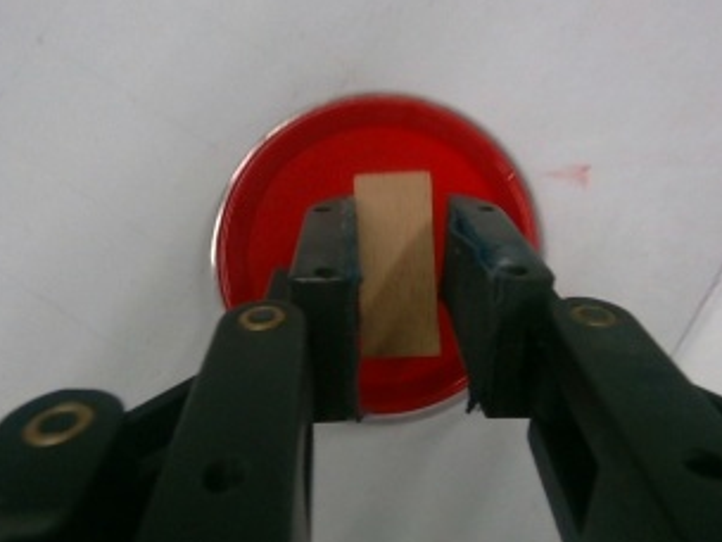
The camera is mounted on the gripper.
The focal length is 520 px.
the small tan wooden stamp block at (395, 262) range from camera (mm) = 94
point (245, 367) compared to point (79, 191), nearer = point (245, 367)
distance camera to point (257, 93) (mm) = 143
straight-line distance point (245, 367) to the small tan wooden stamp block at (395, 262) (mm) = 38
point (122, 120) camera distance (mm) = 145
measured distance point (1, 110) to point (331, 162) (mm) = 99
point (556, 407) distance from point (122, 120) (mm) = 134
point-to-point distance point (257, 93)–point (79, 191) (mm) = 56
